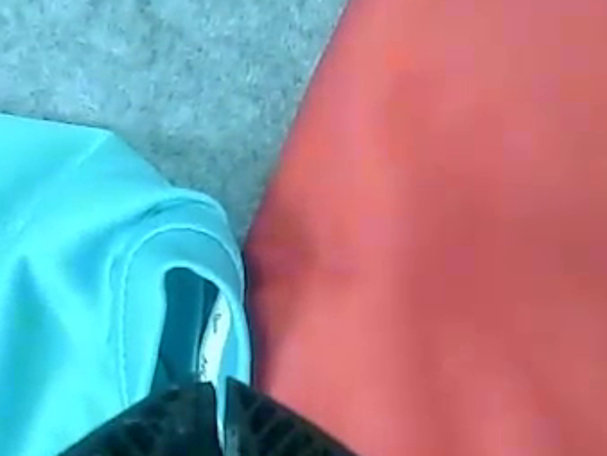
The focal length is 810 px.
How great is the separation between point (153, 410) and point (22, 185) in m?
0.108

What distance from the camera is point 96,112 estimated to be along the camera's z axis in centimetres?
21.0

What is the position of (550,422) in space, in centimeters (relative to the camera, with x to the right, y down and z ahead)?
(5.8, 4.6, 19.1)

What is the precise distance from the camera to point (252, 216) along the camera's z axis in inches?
8.58

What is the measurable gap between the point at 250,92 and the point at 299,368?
7.3cm

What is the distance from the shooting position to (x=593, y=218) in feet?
0.632

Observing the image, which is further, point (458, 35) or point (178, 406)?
point (458, 35)

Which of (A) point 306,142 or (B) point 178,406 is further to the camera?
(A) point 306,142

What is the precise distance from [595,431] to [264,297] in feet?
0.273

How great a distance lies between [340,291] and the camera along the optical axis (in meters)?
0.189

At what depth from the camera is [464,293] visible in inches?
7.53

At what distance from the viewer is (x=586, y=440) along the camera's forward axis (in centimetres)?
19.1

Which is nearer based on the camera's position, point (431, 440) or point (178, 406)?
point (178, 406)

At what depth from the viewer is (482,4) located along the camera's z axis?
19.1 centimetres

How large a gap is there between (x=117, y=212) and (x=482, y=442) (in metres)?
0.100

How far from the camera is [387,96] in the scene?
0.189 metres

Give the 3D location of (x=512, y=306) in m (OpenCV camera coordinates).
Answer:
(0.049, 0.018, 0.192)

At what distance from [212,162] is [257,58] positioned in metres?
0.029

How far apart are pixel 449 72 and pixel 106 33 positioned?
0.085m

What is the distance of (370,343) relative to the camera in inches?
7.42

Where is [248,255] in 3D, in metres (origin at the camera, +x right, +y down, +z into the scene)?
(-0.013, 0.007, 0.200)
